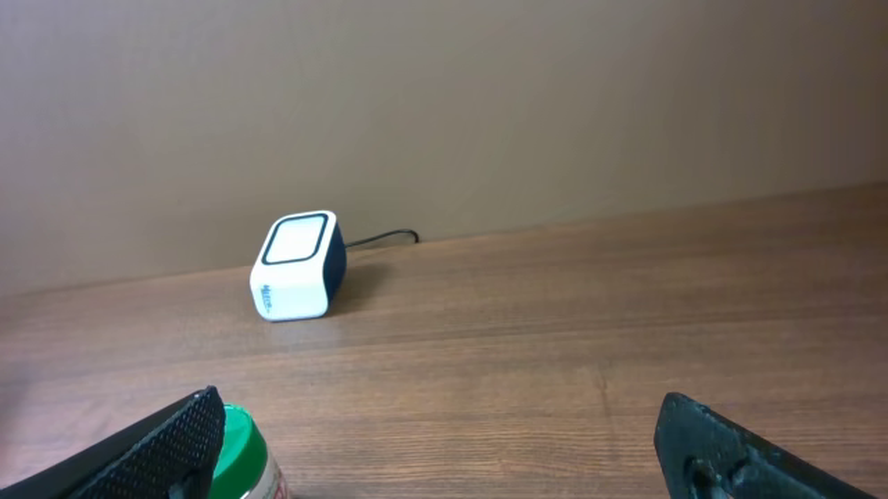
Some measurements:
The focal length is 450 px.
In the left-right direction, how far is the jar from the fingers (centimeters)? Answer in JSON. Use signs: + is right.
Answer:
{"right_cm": -10.0}
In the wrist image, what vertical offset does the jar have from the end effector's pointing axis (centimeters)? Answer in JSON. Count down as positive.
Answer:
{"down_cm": 13.3}
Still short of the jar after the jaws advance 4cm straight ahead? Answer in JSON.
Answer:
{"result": true}
